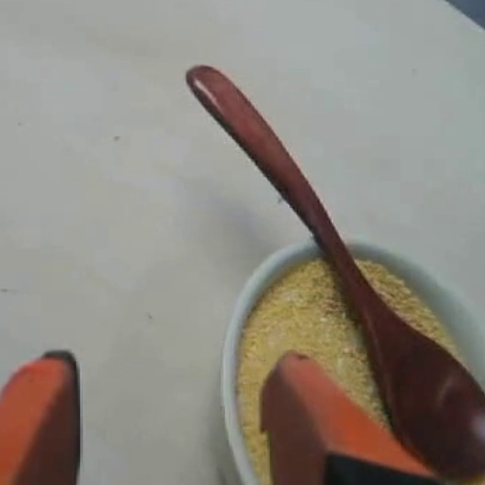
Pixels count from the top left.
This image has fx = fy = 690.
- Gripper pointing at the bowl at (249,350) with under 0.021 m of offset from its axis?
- No
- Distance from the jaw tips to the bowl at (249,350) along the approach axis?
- 9.3 cm
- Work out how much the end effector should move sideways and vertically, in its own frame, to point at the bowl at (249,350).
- Right: 2.3 cm and down: 4.7 cm
